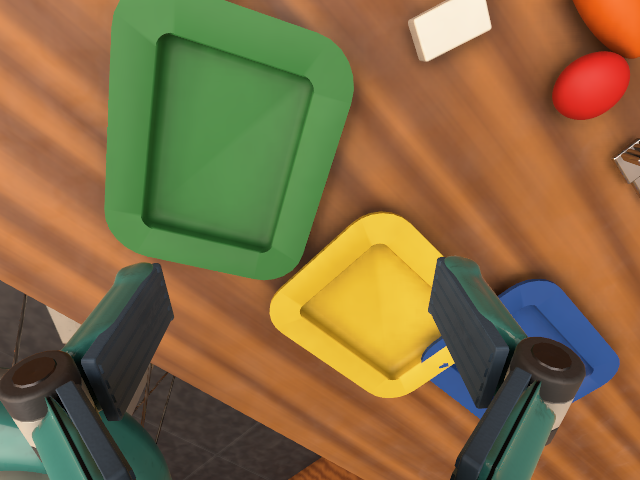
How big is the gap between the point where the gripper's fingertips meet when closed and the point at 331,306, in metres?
0.254

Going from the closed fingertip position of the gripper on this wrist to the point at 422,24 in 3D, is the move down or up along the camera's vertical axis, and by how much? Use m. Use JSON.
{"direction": "up", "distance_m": 0.167}

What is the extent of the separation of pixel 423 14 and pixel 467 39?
0.037 m

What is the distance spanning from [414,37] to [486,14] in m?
0.049

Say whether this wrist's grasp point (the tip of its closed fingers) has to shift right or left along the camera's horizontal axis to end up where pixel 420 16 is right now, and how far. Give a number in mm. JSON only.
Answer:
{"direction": "right", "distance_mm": 76}

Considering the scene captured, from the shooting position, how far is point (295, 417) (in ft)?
1.538

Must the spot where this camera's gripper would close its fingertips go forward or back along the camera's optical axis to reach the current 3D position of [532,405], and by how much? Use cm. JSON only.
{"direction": "back", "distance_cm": 5.3}

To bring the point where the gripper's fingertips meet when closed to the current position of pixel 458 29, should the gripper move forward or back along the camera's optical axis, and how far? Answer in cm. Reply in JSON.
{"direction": "forward", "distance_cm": 12.3}

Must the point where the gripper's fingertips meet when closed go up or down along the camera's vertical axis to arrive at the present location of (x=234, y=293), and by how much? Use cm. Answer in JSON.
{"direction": "down", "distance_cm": 3.8}

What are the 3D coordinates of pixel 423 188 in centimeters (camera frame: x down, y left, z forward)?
(-4.7, -9.4, 33.2)

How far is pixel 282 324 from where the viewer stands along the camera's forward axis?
0.371 meters

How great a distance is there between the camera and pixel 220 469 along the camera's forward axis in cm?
170.0

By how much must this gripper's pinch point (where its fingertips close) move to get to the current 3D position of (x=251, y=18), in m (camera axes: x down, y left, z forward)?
(-0.166, 0.039, 0.111)

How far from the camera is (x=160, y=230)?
0.315 metres

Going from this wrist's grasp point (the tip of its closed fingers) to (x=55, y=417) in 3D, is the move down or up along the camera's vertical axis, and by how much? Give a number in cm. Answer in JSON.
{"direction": "down", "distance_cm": 2.0}

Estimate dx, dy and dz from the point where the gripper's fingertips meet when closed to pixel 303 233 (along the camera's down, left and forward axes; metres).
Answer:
(-0.023, 0.008, 0.189)

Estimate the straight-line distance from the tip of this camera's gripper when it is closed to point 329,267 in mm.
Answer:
208

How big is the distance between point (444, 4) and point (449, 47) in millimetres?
27

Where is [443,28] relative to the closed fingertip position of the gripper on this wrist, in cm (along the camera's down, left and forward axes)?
(-16.5, -9.4, 12.2)

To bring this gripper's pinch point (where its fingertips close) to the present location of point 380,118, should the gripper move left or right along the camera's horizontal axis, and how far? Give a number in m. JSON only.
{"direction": "right", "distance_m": 0.057}
